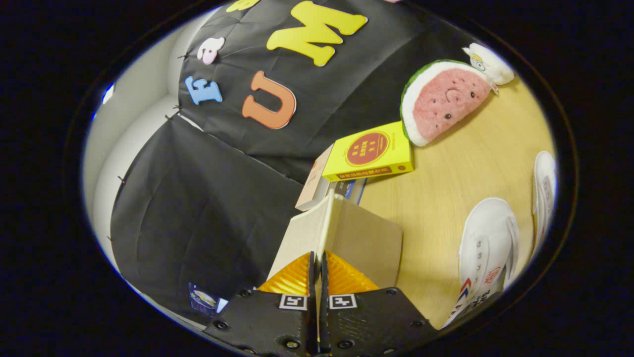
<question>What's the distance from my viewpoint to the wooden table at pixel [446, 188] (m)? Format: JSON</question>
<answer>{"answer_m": 0.227}</answer>
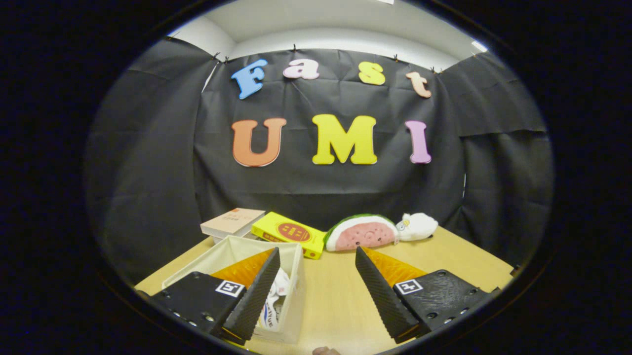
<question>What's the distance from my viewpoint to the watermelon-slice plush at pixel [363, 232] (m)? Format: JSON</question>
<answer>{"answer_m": 0.522}</answer>
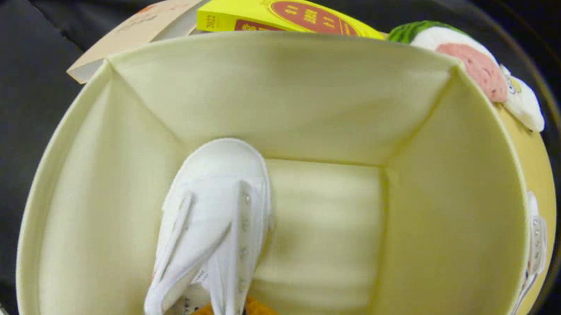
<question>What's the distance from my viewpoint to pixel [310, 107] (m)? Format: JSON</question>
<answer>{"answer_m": 0.150}</answer>
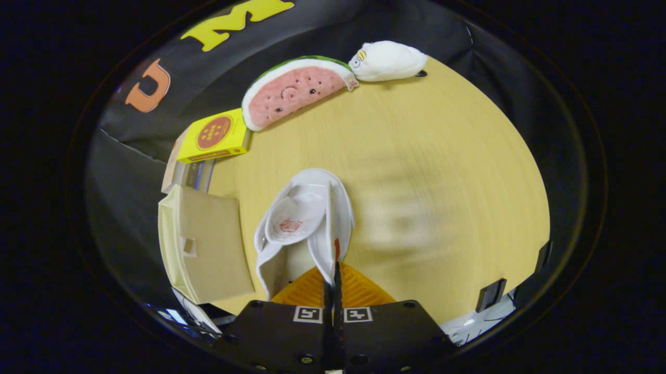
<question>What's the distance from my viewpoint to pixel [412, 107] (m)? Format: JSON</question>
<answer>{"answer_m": 0.302}</answer>
